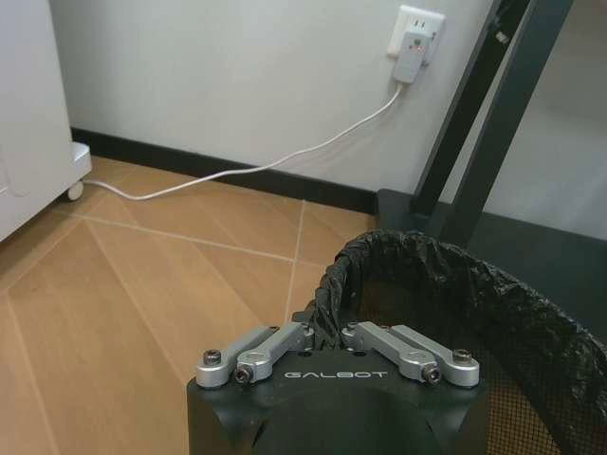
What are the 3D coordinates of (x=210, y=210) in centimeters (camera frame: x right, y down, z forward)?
(-19.8, -4.7, 79.2)

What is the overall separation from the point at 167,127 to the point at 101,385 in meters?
0.573

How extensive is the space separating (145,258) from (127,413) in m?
0.276

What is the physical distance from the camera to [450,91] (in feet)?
2.429

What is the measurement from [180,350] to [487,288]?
40.5 cm

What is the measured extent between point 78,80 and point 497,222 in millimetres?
955

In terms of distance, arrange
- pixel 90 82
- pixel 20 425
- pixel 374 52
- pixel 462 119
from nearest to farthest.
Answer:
pixel 20 425, pixel 462 119, pixel 374 52, pixel 90 82

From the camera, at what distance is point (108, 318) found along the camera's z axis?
0.527 metres

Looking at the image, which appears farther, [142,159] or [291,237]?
[142,159]

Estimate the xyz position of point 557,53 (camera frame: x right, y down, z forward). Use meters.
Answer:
(0.472, -0.334, 0.687)

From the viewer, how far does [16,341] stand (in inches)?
18.58

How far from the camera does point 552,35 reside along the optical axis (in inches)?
17.66

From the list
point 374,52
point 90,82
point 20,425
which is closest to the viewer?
point 20,425

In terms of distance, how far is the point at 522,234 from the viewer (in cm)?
79.4

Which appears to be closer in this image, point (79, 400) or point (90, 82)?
point (79, 400)

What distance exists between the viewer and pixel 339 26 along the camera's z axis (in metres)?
0.691

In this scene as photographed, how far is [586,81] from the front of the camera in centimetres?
70.8

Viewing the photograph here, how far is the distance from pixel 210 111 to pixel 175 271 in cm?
37.2

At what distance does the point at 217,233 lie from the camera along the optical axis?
0.734 meters

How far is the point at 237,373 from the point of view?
0.437 ft

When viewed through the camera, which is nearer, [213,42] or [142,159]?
[213,42]

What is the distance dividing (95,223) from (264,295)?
1.134ft

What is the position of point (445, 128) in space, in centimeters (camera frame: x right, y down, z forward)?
(25.6, -18.9, 67.2)
